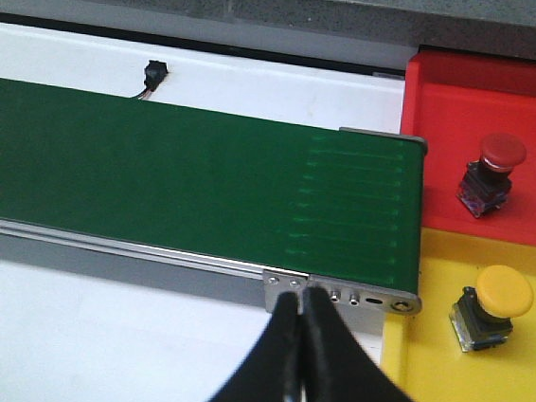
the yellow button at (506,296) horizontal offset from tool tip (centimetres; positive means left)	-13.4
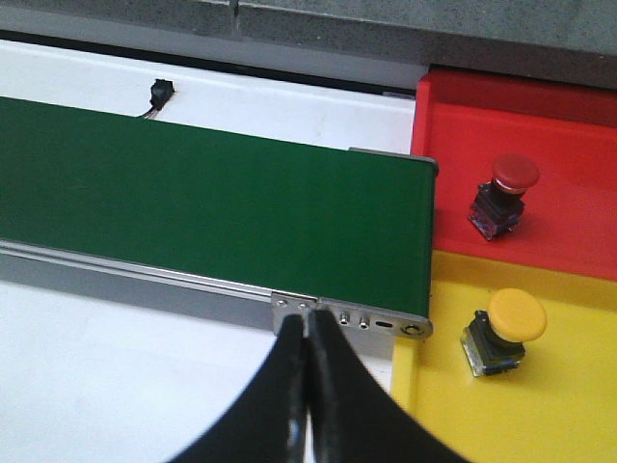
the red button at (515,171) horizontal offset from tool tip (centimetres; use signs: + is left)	-16.7
